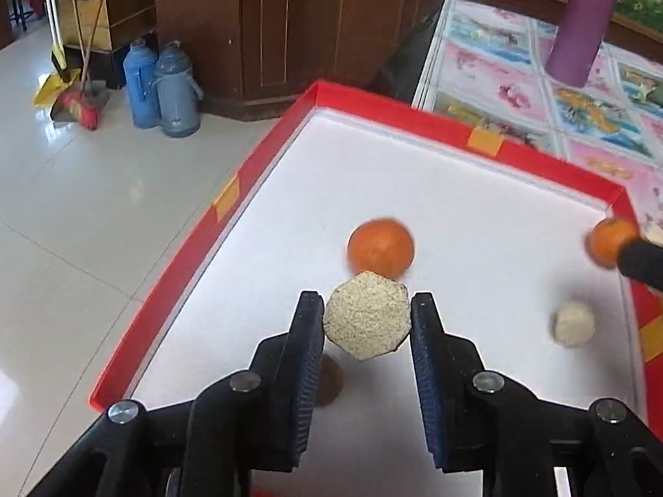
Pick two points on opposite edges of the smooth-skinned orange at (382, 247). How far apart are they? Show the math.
Real size ≈ 3.3 cm
Endpoints: (348, 243), (415, 251)
Size in pixels = √((415 - 348)² + (251 - 243)²) = 67 px
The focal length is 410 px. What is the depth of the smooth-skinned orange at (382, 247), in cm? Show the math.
Depth = focal length · real size / size in pixels = 410 · 3.3 / 67 = 20.2 cm
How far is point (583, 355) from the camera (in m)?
0.199
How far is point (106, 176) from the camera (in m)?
1.338
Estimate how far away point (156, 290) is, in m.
0.157
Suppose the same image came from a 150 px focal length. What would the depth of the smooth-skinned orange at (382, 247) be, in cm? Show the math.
Depth = focal length · real size / size in pixels = 150 · 3.3 / 67 = 7.4 cm
